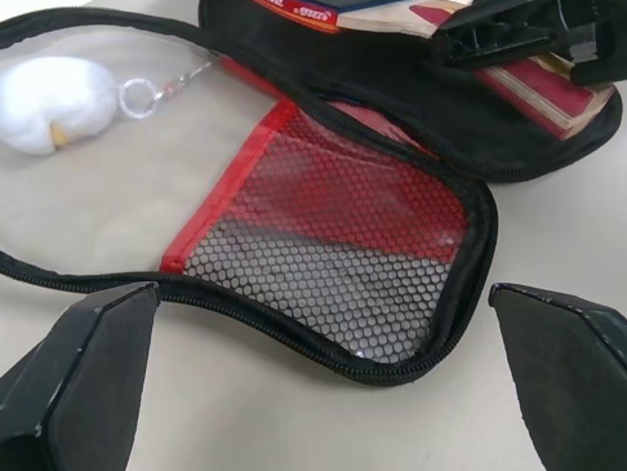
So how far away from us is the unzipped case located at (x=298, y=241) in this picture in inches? It's 8.5 in away.
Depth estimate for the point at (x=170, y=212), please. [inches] Looks like 9.1 in.
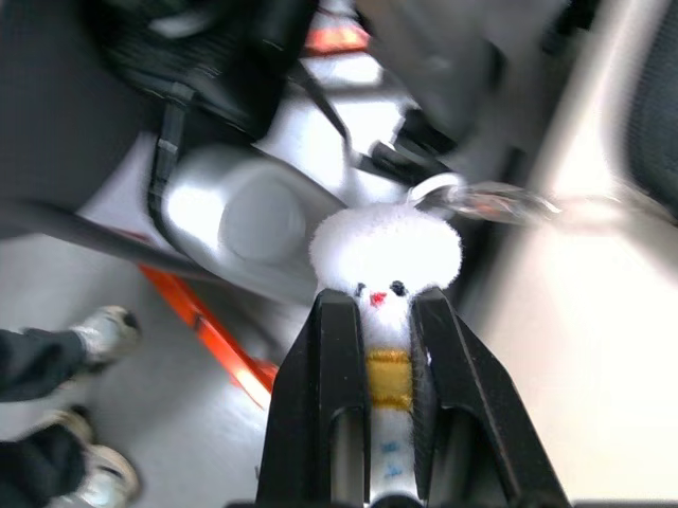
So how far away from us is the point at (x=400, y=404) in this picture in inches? It's 2.9 in away.
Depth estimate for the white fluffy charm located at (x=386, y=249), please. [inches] Looks like 3.5 in.
